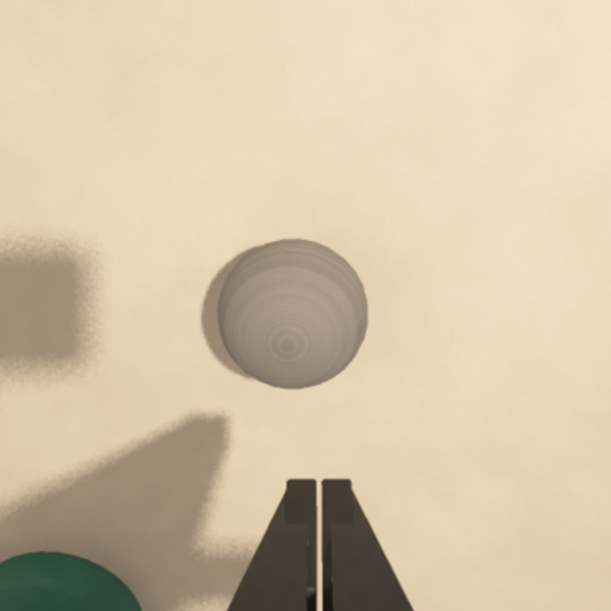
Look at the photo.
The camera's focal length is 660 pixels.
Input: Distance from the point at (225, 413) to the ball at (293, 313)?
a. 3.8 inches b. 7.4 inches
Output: a
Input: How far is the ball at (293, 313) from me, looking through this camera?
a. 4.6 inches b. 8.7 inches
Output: b
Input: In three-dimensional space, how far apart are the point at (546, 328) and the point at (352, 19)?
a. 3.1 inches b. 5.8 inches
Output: b
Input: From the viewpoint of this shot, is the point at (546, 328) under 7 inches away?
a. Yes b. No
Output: b
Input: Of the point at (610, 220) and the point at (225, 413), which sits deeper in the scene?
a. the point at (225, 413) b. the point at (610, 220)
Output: a
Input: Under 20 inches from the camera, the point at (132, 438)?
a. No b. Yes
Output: b
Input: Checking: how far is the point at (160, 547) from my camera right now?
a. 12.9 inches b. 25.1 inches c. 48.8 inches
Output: a
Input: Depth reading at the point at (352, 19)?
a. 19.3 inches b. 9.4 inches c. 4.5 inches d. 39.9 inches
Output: b
